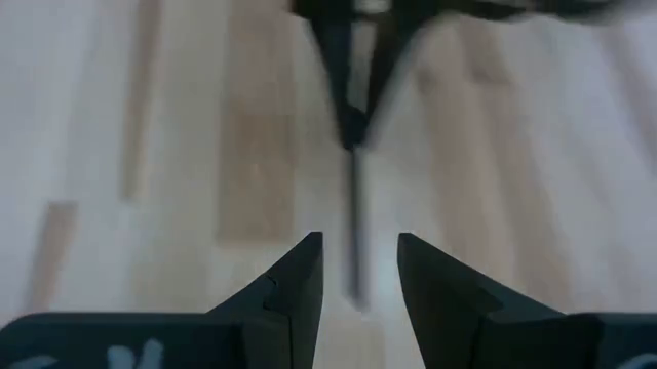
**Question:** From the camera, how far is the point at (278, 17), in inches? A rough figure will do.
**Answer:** About 9 in.

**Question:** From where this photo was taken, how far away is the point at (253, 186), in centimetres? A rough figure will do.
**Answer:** The depth is 19 cm.

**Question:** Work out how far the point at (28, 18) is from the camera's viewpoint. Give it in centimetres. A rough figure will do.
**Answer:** Roughly 20 cm from the viewpoint.

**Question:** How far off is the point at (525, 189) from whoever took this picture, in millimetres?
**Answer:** About 220 mm from the camera.

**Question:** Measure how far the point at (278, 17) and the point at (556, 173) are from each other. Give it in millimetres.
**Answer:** Straight line: 222 mm.

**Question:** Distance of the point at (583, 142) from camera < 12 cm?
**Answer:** No.

